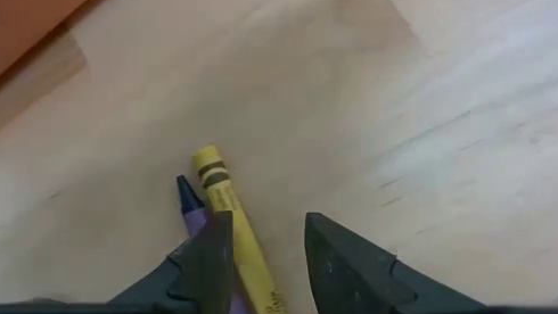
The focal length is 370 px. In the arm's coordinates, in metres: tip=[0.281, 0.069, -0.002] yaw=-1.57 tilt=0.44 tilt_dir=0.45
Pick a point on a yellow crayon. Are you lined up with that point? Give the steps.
Yellow crayon: at (248, 256)
Where the gripper would land: (274, 224)
Gap right in the picture ≈ -0.007 m
Gap up in the picture ≈ -0.009 m
Picture right, in the arm's axes = (cos(yaw), sin(yaw)) = (cos(-1.57), sin(-1.57)) = (0.001, -1.000)
Picture up, in the arm's axes = (-sin(yaw), cos(yaw)) = (1.000, 0.001)
Move = gap right × picture right + gap up × picture up = -0.007 × (0.001, -1.000) + (-0.009) × (1.000, 0.001) = (-0.009, 0.007) m
Target = tip + move = (0.281, 0.069) + (-0.009, 0.007) = (0.272, 0.076) m
Length of the move = √((-0.009)² + 0.007²) = 0.011 m
Lined up (within 0.02 m)? 0.011 < 0.02, so yes
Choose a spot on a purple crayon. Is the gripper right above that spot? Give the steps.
Purple crayon: at (191, 208)
Where the gripper would land: (274, 224)
Gap right in the picture ≈ -0.025 m
Gap up in the picture ≈ 0.005 m
Picture right, in the arm's axes = (cos(yaw), sin(yaw)) = (cos(-1.57), sin(-1.57)) = (0.001, -1.000)
Picture up, in the arm's axes = (-sin(yaw), cos(yaw)) = (1.000, 0.001)
Move = gap right × picture right + gap up × picture up = -0.025 × (0.001, -1.000) + 0.005 × (1.000, 0.001) = (0.005, 0.025) m
Target = tip + move = (0.281, 0.069) + (0.005, 0.025) = (0.286, 0.094) m
Length of the move = √(0.005² + 0.025²) = 0.025 m
Lined up (within 0.02 m)? 0.025 ≥ 0.02, so no
